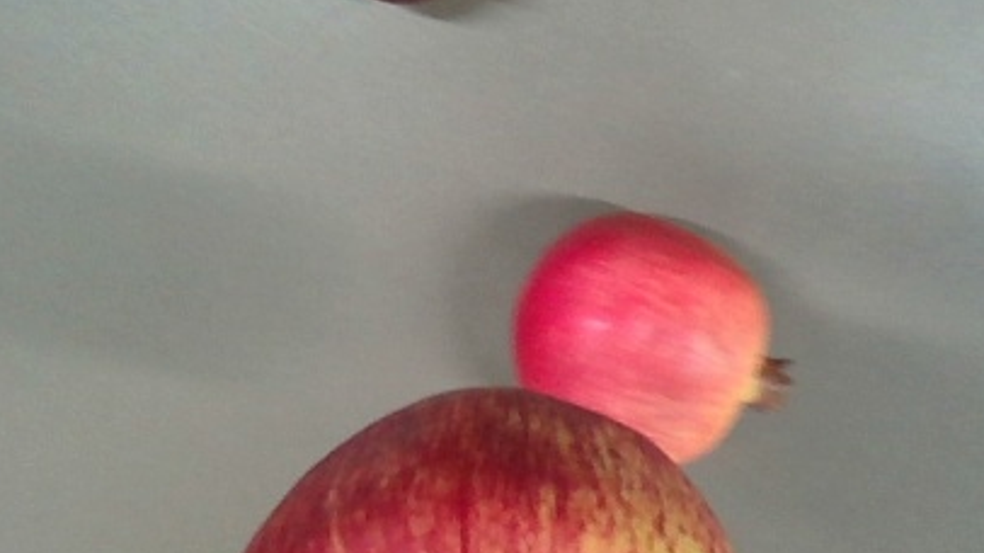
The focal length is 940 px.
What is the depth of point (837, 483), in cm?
34.8
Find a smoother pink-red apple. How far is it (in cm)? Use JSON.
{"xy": [641, 321], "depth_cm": 25.9}
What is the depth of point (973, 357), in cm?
33.4
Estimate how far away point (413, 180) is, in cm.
32.1
